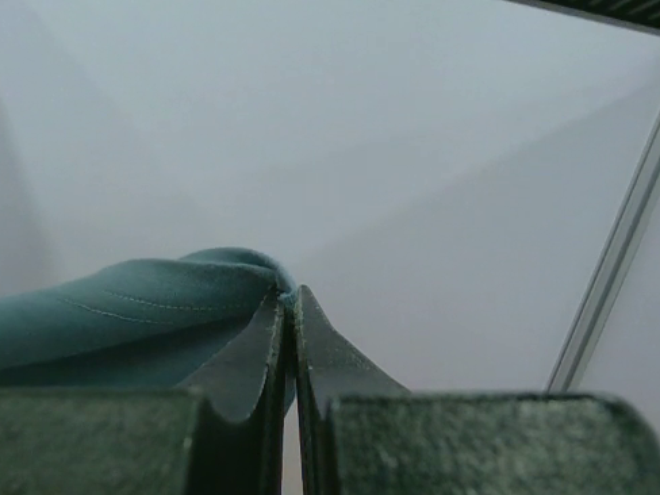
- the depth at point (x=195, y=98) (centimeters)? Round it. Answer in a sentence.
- In this image, the depth of point (x=195, y=98) is roughly 79 centimeters.
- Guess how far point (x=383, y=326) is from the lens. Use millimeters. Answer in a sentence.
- The estimated depth of point (x=383, y=326) from the camera is 843 millimeters.
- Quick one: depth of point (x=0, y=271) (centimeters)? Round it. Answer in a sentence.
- From the lens, point (x=0, y=271) is about 91 centimeters away.
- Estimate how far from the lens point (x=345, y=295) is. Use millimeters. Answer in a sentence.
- In camera coordinates, point (x=345, y=295) has a depth of 839 millimeters.
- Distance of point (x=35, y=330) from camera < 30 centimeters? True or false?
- true
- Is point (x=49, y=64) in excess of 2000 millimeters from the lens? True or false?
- false
